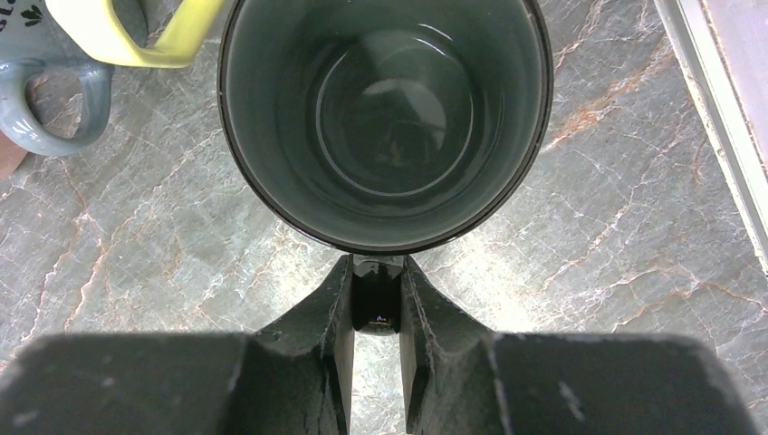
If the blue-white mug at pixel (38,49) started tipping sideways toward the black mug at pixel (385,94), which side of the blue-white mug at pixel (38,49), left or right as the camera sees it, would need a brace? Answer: right
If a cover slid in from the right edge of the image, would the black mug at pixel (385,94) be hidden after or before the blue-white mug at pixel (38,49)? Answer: before
